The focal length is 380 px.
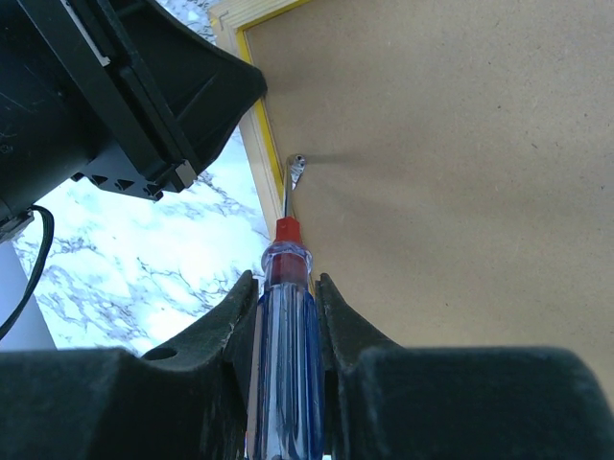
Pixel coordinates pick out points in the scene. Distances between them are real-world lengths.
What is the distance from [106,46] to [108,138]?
30 mm

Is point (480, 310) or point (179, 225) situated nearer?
point (480, 310)

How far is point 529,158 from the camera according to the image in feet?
0.537

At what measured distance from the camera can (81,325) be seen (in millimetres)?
458

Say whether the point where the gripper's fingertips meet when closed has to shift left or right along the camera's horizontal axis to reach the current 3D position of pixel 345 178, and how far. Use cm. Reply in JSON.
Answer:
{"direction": "right", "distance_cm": 2.6}

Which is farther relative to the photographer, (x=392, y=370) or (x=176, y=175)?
(x=176, y=175)

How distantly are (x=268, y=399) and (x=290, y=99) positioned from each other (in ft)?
0.527

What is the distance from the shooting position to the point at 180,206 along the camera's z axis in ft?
0.966

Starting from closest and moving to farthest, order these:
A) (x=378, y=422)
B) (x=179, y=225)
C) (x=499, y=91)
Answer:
(x=378, y=422), (x=499, y=91), (x=179, y=225)

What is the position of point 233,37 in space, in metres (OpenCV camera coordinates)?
(-0.041, -0.104, 0.199)

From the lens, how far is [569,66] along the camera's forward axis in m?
0.145

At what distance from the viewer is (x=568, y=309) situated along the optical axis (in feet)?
0.588

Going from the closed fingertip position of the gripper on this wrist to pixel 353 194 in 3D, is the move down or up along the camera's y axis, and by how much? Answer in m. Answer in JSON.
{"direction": "up", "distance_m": 0.041}

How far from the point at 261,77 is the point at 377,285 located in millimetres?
135

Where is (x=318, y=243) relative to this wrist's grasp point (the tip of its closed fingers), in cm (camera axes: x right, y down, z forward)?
(1.1, -1.3, 8.5)

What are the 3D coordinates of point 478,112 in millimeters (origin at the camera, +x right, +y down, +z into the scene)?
(75, -54, 166)

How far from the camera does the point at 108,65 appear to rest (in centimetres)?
12.5

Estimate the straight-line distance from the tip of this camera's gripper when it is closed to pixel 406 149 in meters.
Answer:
0.090

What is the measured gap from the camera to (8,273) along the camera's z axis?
0.507 meters

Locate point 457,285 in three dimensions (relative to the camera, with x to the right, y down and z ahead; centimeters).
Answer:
(7.9, 2.8, 20.1)

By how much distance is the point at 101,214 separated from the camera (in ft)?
1.150

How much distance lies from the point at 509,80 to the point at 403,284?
115 millimetres

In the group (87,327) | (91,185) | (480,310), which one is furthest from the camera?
(87,327)

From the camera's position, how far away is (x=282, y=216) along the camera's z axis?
23.1 cm

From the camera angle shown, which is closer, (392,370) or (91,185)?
(392,370)

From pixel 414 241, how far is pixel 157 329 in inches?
11.30

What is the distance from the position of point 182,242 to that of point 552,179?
258 millimetres
